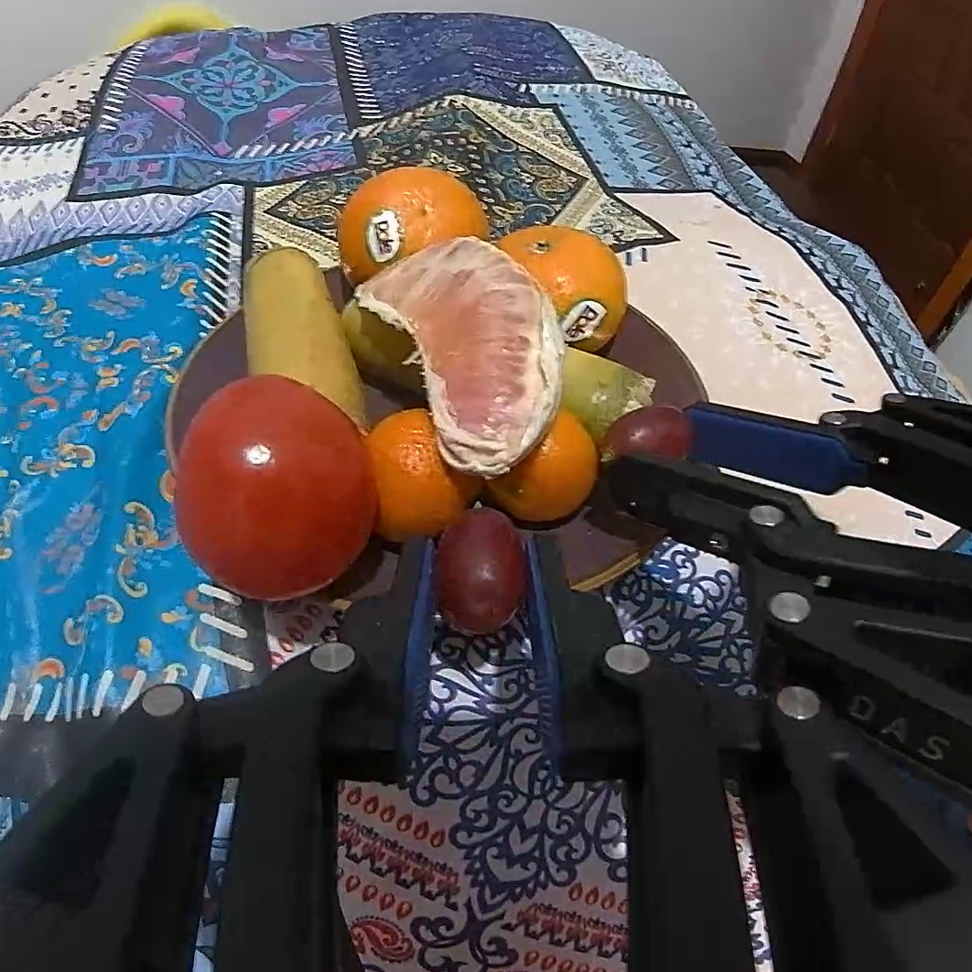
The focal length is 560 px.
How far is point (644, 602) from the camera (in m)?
0.16
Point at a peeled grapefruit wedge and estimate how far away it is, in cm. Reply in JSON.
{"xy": [489, 359], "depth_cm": 14.6}
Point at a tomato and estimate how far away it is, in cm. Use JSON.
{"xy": [274, 487], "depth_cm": 10.5}
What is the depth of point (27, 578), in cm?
13.3
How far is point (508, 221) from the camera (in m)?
0.31
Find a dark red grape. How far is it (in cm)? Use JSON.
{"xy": [481, 569], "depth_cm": 11.7}
